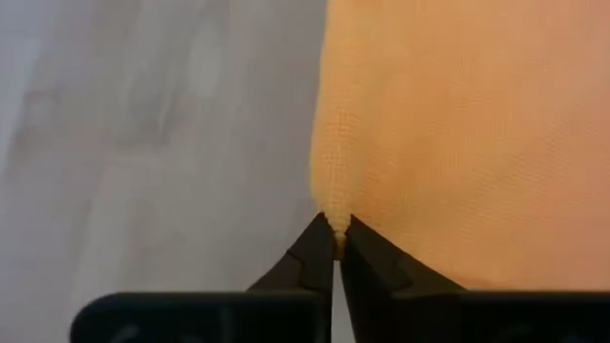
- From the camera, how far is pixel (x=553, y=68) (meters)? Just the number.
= 0.136
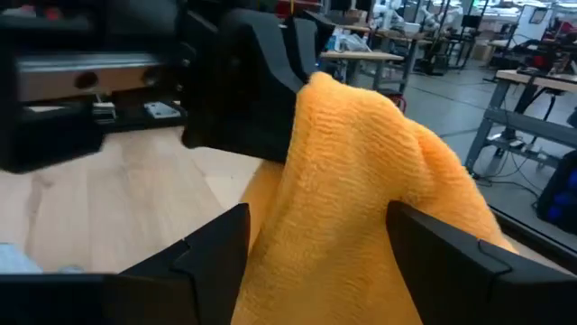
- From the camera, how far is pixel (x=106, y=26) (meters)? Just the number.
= 0.093
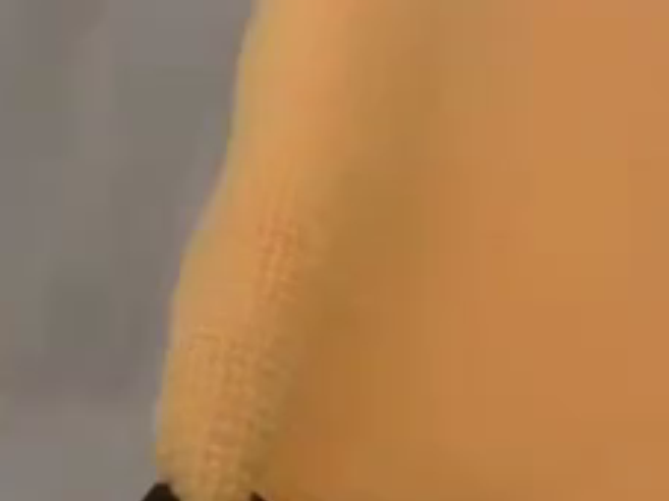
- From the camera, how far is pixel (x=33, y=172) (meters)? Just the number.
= 0.202
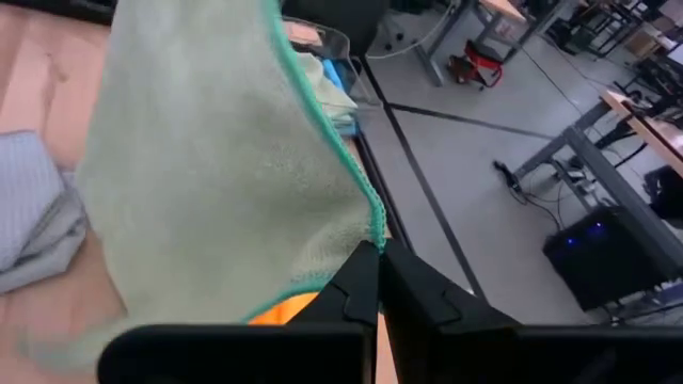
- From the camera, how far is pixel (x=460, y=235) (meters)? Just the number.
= 2.030
